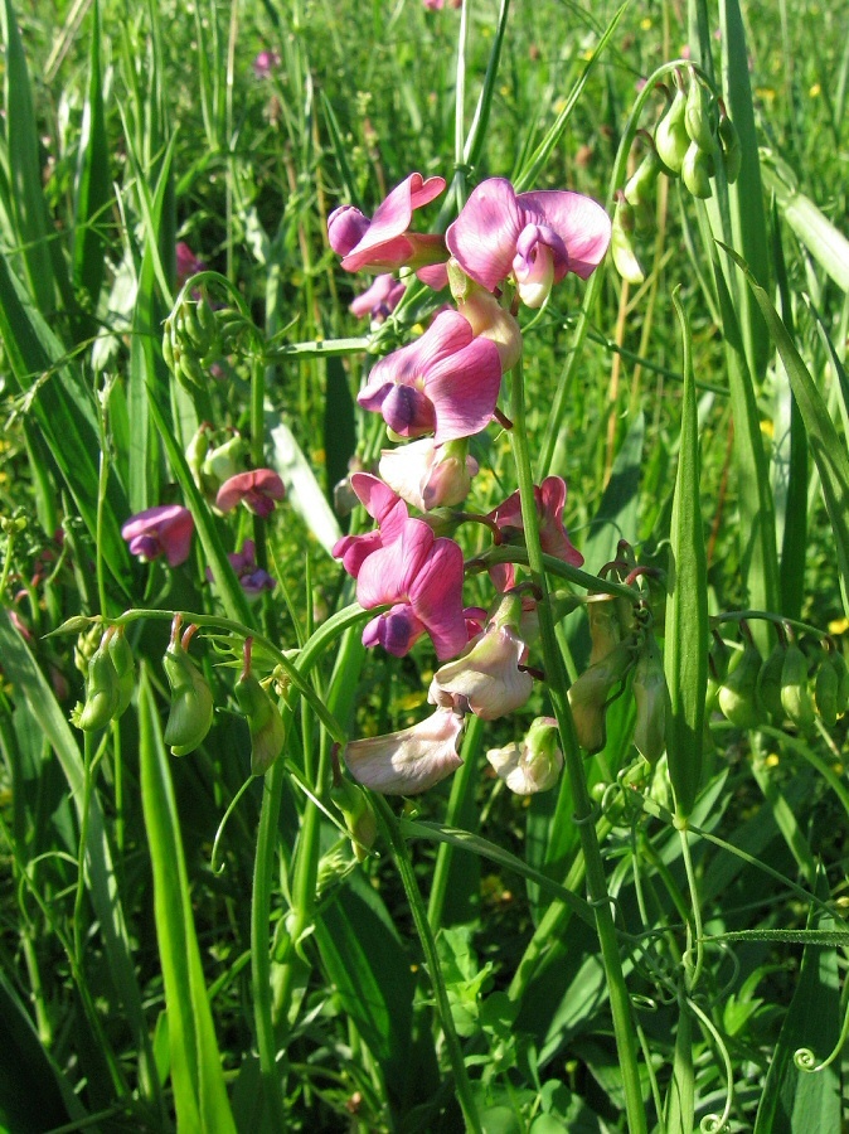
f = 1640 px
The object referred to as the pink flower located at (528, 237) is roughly 0.021 m long.
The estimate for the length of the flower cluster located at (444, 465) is 0.077 m.
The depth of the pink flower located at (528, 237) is 0.205 m.
